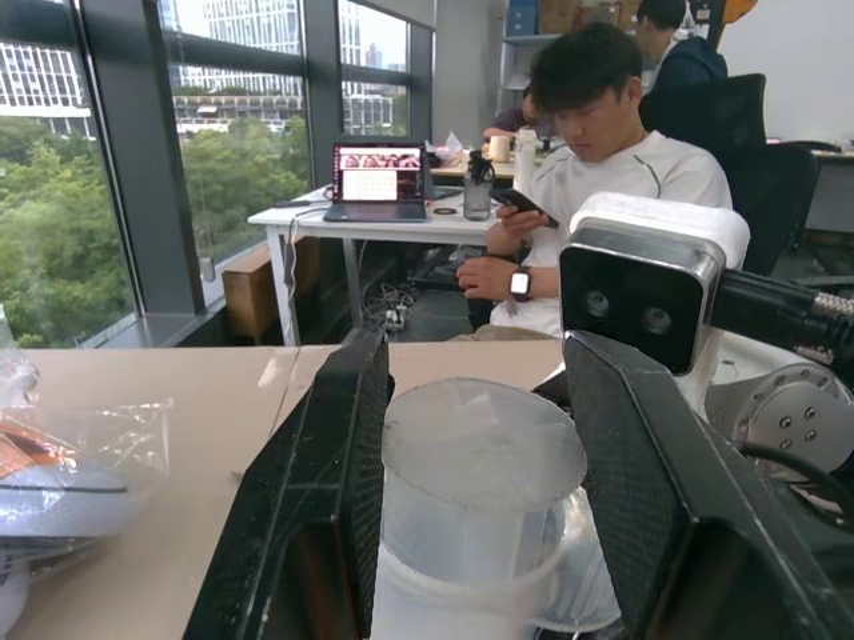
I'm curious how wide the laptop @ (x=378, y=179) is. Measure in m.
roughly 0.260 metres
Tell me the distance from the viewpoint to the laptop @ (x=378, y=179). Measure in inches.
roughly 59.7 inches
